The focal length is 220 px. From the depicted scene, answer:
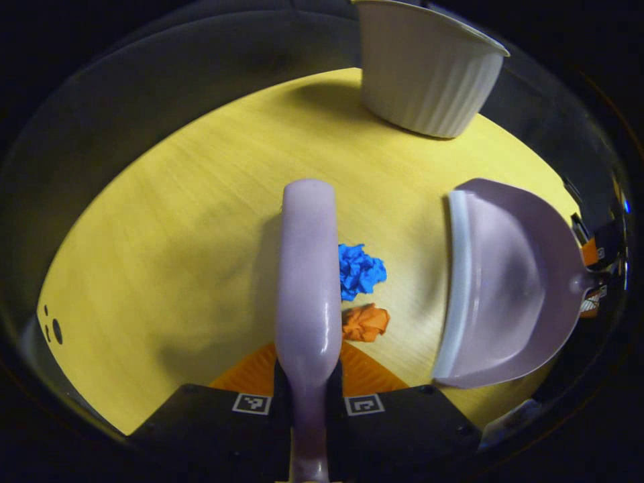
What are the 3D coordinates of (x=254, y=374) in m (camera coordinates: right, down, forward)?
(-0.033, 0.078, 0.087)

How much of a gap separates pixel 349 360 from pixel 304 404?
4.0 centimetres

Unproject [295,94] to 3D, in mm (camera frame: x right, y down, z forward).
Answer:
(-37, -273, 270)

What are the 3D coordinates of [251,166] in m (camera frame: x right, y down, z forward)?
(-0.074, -0.091, 0.207)

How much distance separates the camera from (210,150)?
0.702ft

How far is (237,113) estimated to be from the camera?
0.801 ft

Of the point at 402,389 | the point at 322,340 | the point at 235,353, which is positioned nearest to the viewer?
the point at 402,389

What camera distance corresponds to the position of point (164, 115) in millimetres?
193

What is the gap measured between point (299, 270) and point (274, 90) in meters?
0.360

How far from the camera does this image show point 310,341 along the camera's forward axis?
0.095 meters

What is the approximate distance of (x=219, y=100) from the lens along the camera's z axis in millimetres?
243

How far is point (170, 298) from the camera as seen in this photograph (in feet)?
0.500

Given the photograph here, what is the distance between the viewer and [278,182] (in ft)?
0.660

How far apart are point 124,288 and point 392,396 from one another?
25.4 cm

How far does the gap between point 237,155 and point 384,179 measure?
0.166 m

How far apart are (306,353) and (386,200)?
172 mm

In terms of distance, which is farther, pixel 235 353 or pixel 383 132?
pixel 383 132

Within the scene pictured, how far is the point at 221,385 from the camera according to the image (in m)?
0.072

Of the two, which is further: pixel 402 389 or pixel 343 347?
pixel 343 347

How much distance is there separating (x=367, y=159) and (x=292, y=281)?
0.598 ft

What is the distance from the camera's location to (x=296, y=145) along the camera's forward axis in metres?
0.223

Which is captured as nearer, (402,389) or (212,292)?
(402,389)

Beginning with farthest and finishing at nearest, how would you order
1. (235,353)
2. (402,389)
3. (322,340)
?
(235,353)
(322,340)
(402,389)
